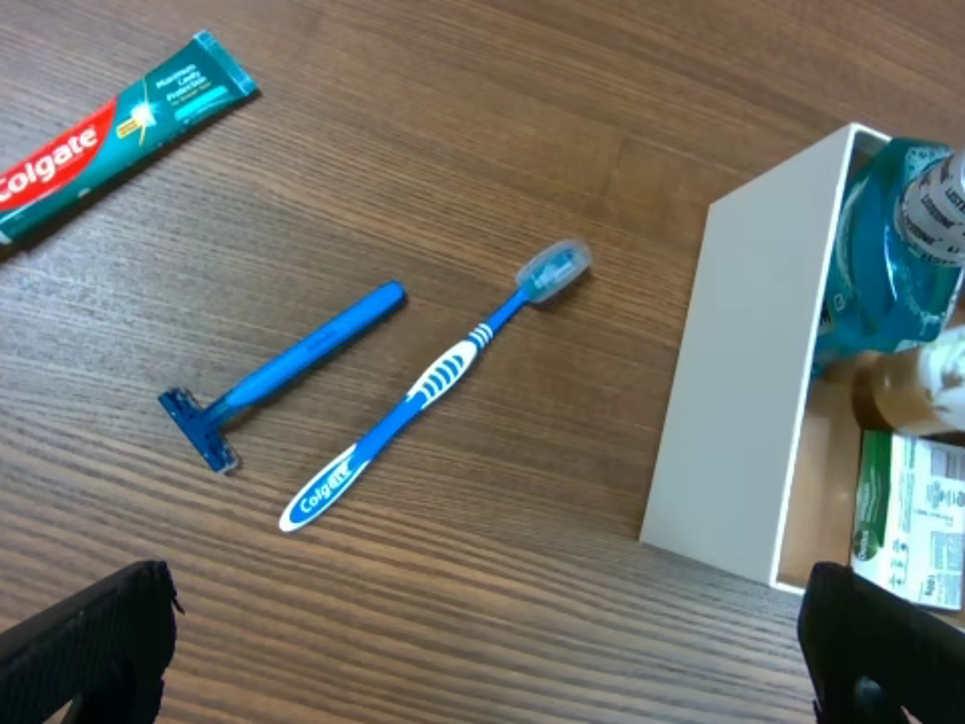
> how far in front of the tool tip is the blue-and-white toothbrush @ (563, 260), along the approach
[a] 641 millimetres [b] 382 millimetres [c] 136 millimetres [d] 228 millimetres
d
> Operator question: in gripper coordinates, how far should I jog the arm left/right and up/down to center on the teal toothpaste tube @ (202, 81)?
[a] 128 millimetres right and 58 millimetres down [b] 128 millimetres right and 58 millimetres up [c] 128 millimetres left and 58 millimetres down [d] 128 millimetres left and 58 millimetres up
d
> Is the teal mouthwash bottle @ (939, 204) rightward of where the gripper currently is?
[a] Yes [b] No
a
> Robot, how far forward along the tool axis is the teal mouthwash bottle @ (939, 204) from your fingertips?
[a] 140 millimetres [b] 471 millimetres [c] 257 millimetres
a
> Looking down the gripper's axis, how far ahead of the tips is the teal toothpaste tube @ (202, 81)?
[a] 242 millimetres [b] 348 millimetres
a
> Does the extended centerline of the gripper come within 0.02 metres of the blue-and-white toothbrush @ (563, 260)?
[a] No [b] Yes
a
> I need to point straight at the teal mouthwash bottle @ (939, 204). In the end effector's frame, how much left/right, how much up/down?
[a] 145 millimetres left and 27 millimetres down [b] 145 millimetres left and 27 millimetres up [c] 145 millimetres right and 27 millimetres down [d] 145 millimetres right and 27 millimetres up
d
